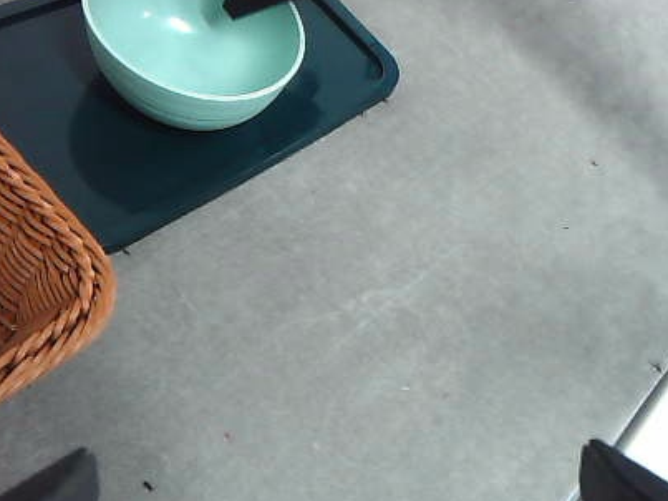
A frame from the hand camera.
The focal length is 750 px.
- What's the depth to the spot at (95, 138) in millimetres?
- 423 mm
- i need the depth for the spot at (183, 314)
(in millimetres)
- 387 mm
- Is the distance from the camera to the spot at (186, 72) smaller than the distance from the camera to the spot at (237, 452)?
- no
